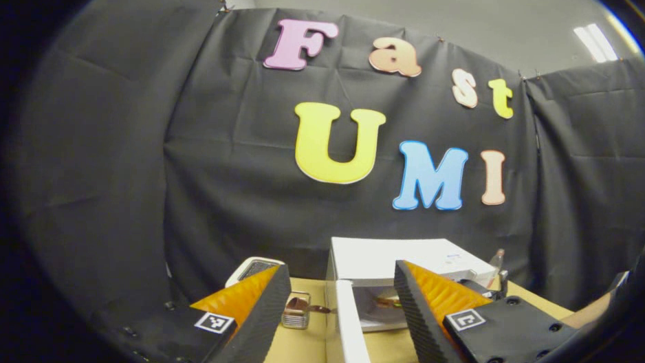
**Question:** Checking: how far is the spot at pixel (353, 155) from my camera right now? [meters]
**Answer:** 0.835 meters.

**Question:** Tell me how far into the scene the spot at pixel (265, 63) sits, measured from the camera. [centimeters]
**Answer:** It's about 78.8 centimeters away.

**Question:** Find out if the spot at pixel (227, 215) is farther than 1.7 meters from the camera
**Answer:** No.

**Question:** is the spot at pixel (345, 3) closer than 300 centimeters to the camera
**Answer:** Yes.

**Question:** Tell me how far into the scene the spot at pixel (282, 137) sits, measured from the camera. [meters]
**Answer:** 0.796 meters or so.

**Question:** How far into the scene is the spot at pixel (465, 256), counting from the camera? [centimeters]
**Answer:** It's about 52.1 centimeters away.

